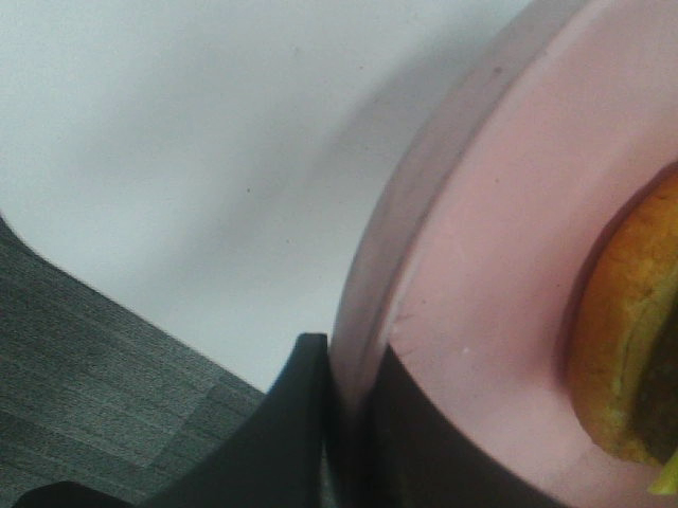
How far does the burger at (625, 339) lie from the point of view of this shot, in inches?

5.7 inches.

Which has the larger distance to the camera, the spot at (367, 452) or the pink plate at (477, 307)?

The pink plate at (477, 307).

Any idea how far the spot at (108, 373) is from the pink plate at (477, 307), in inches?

42.9 inches.

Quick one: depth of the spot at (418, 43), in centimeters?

21.7 centimeters.

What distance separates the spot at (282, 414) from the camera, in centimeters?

8.2 centimeters.

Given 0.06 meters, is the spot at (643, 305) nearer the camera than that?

No.

